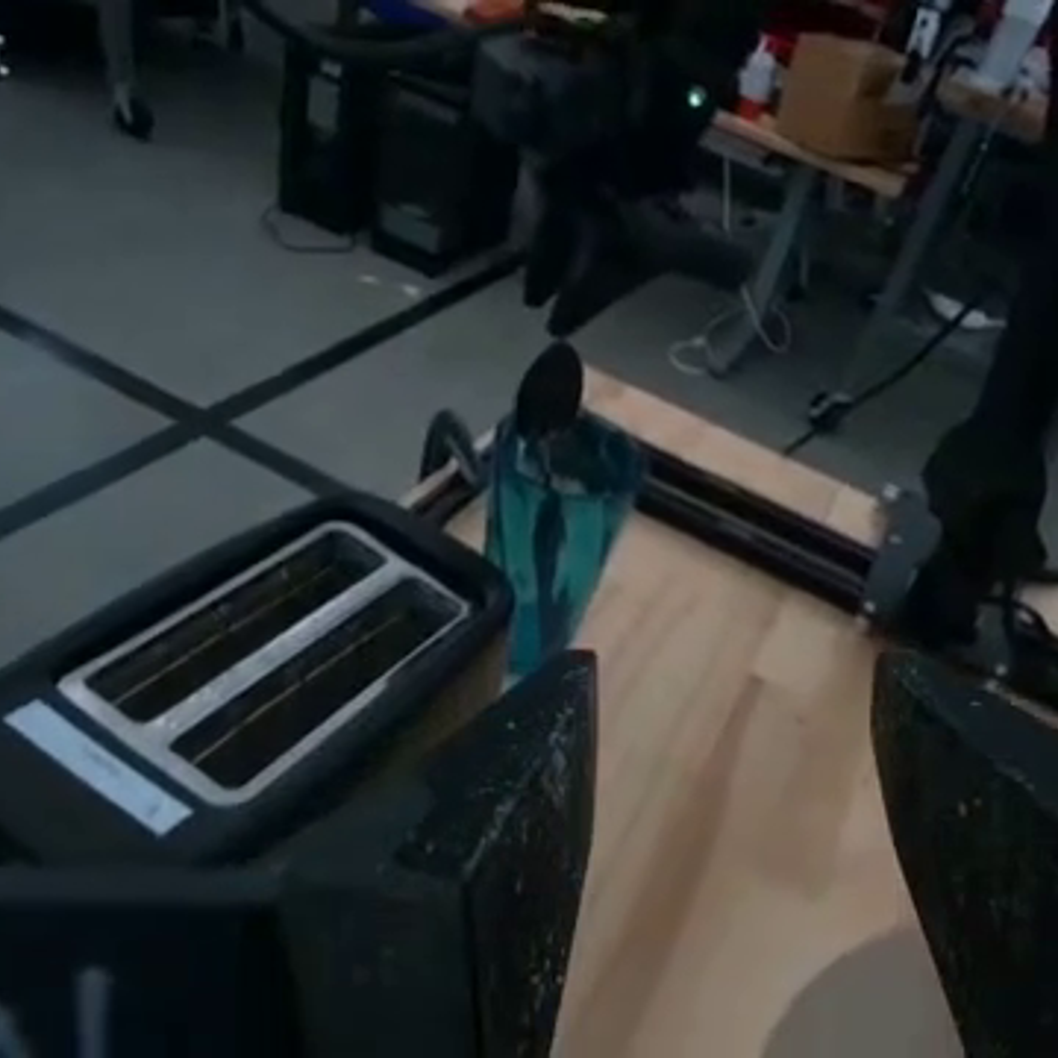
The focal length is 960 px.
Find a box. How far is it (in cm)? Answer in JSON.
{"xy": [839, 116], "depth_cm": 243.0}
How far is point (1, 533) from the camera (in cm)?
172.0
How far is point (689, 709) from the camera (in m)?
0.629
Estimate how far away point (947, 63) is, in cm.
233.7
